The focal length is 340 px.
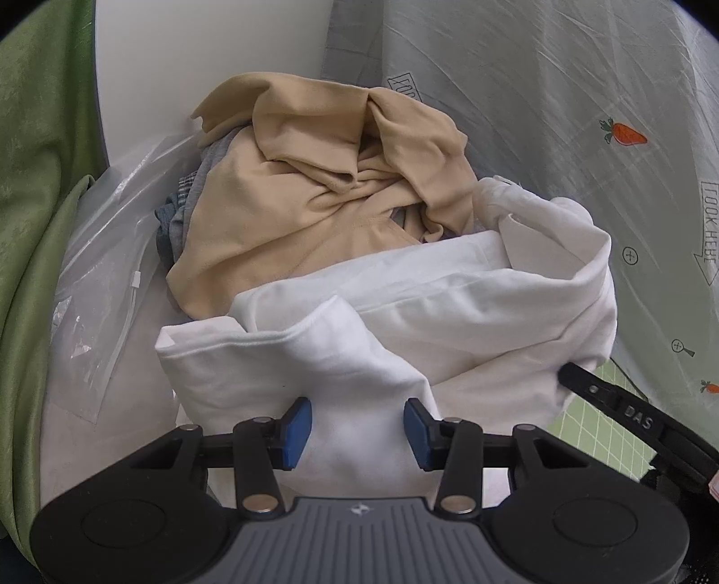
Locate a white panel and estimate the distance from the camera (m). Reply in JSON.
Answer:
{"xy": [202, 59], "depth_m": 0.290}

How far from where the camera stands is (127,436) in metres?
0.217

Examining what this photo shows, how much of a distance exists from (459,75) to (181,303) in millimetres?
485

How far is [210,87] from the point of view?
1.077ft

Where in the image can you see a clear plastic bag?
(104,251)

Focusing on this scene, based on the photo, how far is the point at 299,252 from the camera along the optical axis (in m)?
0.248

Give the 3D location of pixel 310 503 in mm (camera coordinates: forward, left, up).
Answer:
(60, 10, -36)

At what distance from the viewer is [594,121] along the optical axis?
0.309 meters

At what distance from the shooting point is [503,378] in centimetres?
16.7

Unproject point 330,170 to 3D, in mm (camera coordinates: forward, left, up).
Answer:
(243, 23, 122)

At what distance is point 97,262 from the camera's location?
0.271 metres

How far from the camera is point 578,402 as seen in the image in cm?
39.8

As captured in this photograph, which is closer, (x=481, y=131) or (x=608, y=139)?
(x=608, y=139)

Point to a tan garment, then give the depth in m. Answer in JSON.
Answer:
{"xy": [310, 179], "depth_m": 0.251}

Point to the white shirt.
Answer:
[449, 306]

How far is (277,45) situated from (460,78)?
0.283m

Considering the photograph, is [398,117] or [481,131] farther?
[481,131]

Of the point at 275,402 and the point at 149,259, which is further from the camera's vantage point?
the point at 149,259

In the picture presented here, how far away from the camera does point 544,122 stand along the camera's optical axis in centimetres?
36.0

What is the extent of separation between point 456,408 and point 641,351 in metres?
0.537

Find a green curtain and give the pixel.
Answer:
[35, 189]

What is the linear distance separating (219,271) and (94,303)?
150 millimetres
